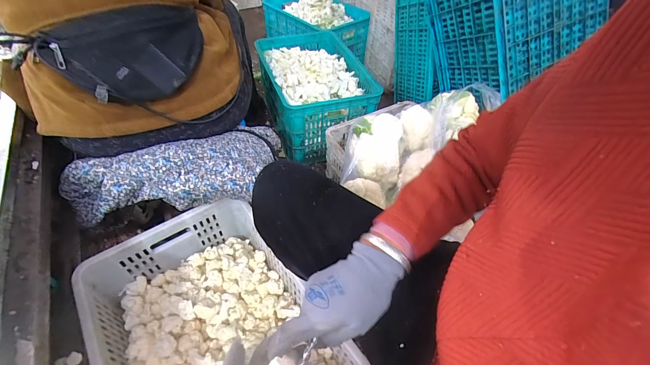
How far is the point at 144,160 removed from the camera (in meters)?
0.607

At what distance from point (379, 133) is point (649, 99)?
56.4 centimetres

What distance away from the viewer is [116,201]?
23.67 inches

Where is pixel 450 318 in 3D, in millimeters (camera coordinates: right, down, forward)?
(87, 94, 210)

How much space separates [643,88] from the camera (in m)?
0.152

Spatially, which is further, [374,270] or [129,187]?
[129,187]

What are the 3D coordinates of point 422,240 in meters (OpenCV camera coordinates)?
(0.109, 0.064, 0.336)

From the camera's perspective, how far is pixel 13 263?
1.458ft

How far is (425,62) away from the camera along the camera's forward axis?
1092mm

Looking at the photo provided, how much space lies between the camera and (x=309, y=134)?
107.0 cm

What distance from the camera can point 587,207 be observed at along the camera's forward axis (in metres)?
0.175

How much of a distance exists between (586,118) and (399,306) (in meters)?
0.302

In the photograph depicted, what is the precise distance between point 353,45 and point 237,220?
3.807ft

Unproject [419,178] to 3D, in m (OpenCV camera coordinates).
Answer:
(0.116, -0.005, 0.373)

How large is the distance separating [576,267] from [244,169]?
1.787 feet

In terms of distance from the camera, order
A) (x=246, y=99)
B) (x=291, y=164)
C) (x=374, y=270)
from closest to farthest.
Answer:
(x=374, y=270), (x=291, y=164), (x=246, y=99)

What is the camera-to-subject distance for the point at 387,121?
0.722 meters

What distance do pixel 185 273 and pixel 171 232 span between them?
0.401 ft

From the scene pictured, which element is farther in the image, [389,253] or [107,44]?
[107,44]

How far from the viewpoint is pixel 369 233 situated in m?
0.353

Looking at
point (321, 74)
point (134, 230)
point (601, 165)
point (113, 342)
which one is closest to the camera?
point (601, 165)

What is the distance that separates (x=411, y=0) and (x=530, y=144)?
3.608 ft

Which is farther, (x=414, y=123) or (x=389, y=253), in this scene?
(x=414, y=123)
